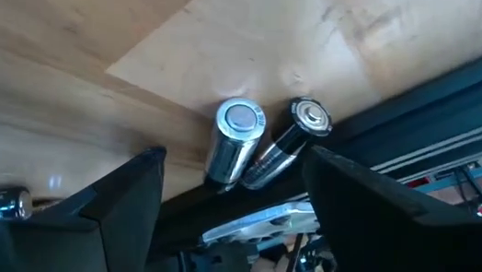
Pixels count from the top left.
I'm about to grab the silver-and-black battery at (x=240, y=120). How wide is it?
I'd put it at 14 mm.
